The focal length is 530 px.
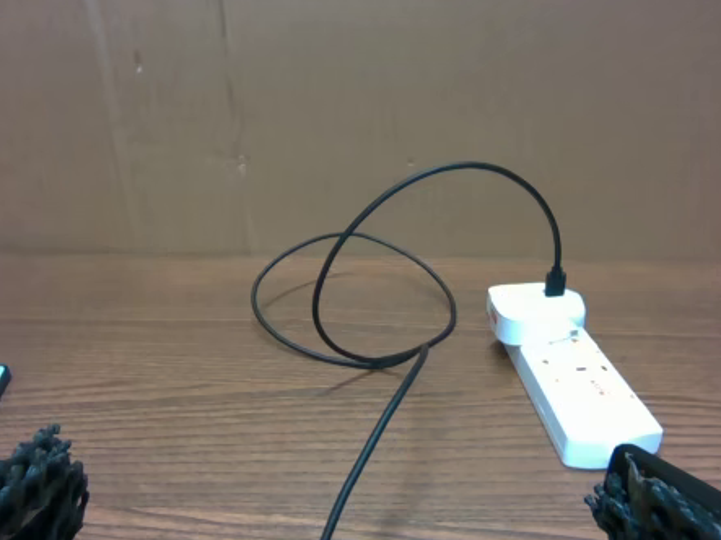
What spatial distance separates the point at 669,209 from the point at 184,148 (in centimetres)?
55.1

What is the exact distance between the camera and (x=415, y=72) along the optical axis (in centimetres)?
55.1

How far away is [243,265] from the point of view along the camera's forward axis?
0.619 m

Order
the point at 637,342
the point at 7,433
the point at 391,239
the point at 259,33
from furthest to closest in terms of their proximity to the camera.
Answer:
the point at 391,239 > the point at 259,33 > the point at 637,342 > the point at 7,433

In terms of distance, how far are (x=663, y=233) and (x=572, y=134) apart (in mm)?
163

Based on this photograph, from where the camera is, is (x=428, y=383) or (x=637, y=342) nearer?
(x=428, y=383)

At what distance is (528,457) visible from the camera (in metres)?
0.340

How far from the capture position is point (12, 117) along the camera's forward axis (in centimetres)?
60.3

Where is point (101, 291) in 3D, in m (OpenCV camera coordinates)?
(-0.279, 0.024, 0.563)

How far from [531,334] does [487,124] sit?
26.2 cm

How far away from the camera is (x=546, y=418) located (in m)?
0.360

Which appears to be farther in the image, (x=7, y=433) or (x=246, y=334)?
(x=246, y=334)

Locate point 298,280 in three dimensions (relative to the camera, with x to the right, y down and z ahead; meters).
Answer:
(-0.068, 0.012, 0.580)

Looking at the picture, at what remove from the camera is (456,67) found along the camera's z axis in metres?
0.546

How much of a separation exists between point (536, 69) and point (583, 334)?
0.926 feet

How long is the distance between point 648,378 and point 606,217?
0.802ft

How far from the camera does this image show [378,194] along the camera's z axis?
61.0 centimetres

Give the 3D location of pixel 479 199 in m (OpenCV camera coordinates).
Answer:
(0.135, -0.080, 0.604)

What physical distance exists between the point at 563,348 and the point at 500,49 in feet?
1.022

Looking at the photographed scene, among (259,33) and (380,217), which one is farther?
(380,217)

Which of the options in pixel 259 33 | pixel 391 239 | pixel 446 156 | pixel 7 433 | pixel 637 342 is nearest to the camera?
pixel 7 433

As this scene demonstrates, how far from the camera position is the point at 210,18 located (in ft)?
1.777

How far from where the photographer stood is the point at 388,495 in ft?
1.031
